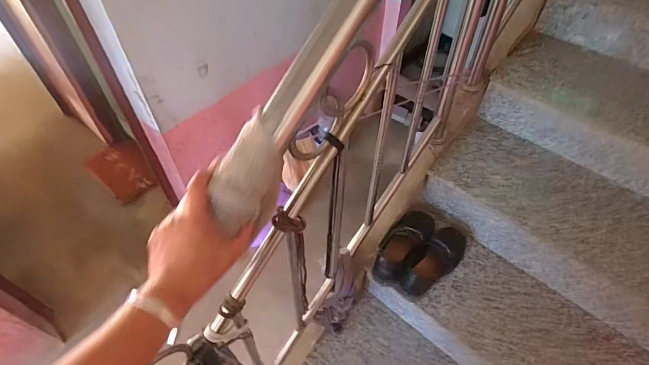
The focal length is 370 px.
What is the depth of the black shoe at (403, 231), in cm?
97.1
